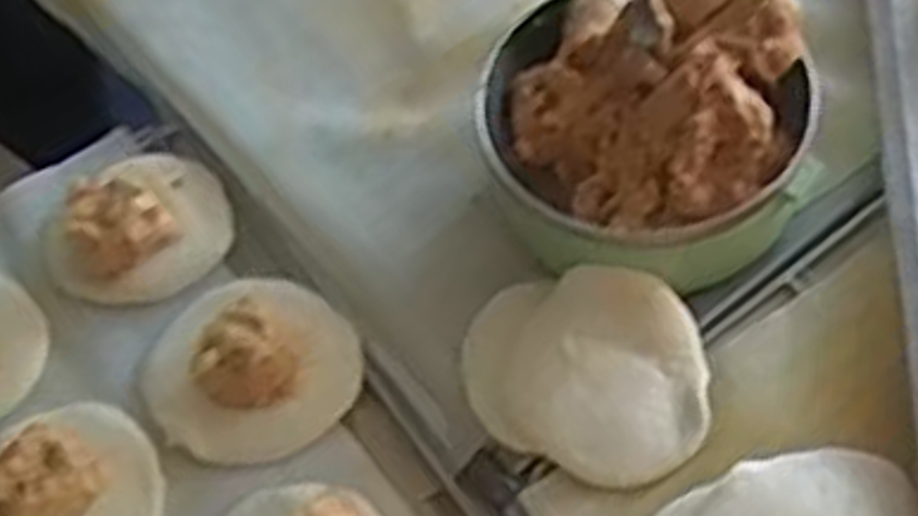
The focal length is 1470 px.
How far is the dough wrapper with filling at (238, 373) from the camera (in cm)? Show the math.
Endpoints: (140, 373), (364, 371)
Actual span: about 9.6 cm
Apparent span = sqrt((364 - 140)^2 + (373 - 371)^2) = 224 px
Depth = focal length * actual span / apparent span = 1470 * 9.6 / 224 = 63.0 cm
